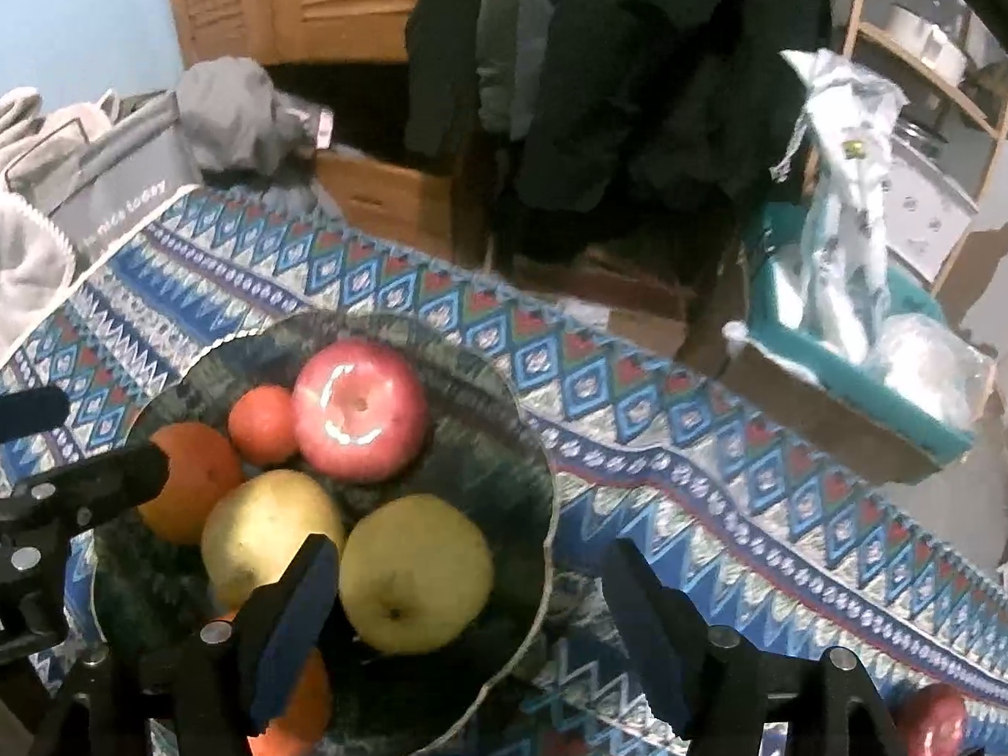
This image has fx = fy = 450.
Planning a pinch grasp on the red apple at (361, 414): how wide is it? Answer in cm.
about 7 cm
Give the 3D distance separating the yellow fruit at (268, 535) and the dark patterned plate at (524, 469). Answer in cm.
about 12 cm
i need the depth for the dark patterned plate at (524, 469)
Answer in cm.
about 21 cm
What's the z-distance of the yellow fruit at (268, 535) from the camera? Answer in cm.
about 17 cm
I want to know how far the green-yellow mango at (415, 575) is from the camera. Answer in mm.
about 160 mm
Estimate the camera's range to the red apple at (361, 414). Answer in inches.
about 8 in
